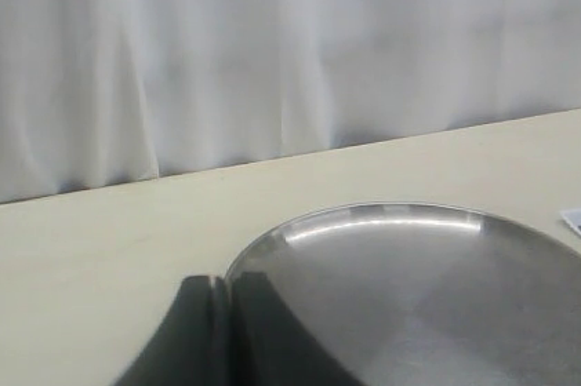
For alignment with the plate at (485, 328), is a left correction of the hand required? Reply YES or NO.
NO
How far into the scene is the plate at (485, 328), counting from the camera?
425 mm
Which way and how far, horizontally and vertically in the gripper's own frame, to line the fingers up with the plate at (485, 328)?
right by 161 mm / down by 168 mm
